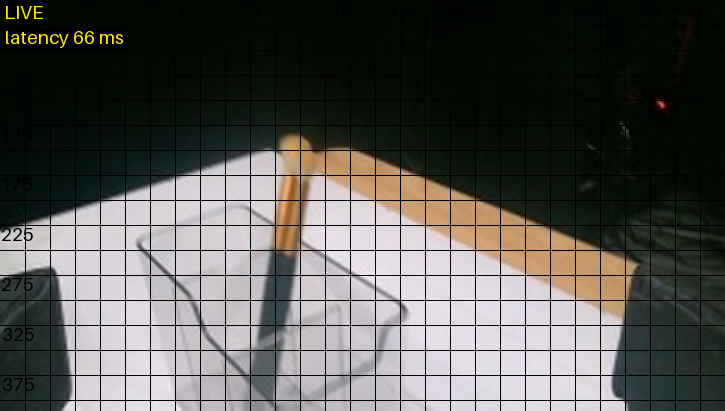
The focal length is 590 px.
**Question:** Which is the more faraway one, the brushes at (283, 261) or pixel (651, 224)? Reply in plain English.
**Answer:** Comparing how far the brushes at (283, 261) and pixel (651, 224) are from the camera, the farther is pixel (651, 224).

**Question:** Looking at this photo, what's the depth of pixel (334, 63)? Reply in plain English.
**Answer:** Looking through the camera, pixel (334, 63) is about 137.3 cm away.

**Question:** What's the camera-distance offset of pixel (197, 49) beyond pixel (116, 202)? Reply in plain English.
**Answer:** The range offset of pixel (197, 49) beyond pixel (116, 202) is 58.7 cm.

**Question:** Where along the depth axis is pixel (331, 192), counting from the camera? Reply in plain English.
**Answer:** From where the picture was taken, pixel (331, 192) is about 56.7 cm away.

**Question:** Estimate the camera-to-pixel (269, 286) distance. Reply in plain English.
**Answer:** Pixel (269, 286) has a depth from the camera of 27.0 cm.

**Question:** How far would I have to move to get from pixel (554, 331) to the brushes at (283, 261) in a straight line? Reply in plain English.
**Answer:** Pixel (554, 331) and the brushes at (283, 261) are 19.1 cm apart.

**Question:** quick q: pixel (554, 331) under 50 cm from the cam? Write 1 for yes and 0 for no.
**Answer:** 1

